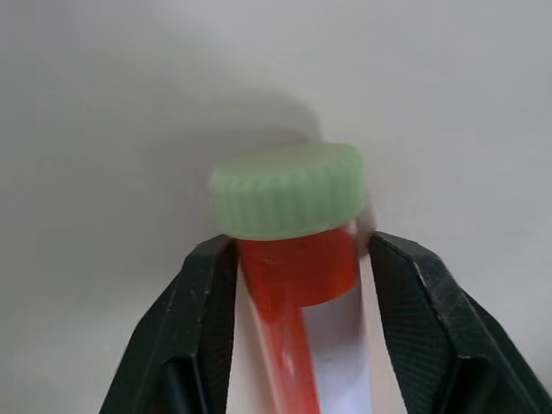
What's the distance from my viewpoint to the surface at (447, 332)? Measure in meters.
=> Estimated at 0.06 meters.
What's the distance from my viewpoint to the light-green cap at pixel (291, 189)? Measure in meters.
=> Estimated at 0.07 meters.
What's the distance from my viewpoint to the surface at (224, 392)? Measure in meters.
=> Estimated at 0.08 meters.
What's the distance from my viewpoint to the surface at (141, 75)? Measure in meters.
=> Estimated at 0.09 meters.
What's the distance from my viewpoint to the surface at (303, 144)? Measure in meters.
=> Estimated at 0.09 meters.
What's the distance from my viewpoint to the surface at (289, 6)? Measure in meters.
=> Estimated at 0.09 meters.
